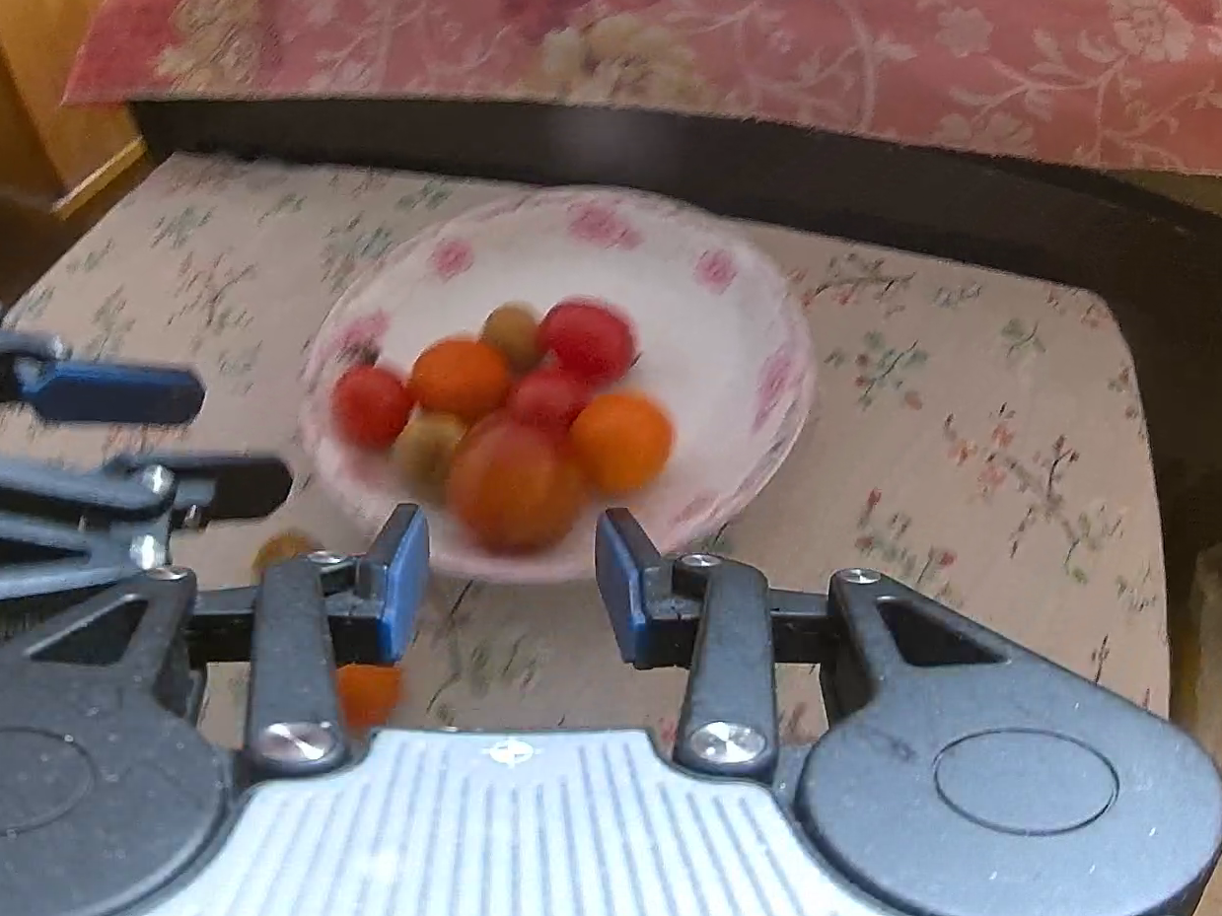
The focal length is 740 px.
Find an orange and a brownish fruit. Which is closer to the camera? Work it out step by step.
Orange: at (620, 441), depth ≈ 22.6 cm
Brownish fruit: at (511, 324), depth ≈ 27.2 cm
Depths: 22.6 < 27.2
Answer: orange
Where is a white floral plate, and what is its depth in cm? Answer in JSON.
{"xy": [719, 324], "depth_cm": 27.4}
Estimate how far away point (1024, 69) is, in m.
0.228
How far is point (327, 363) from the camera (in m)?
0.273
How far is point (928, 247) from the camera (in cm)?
30.0
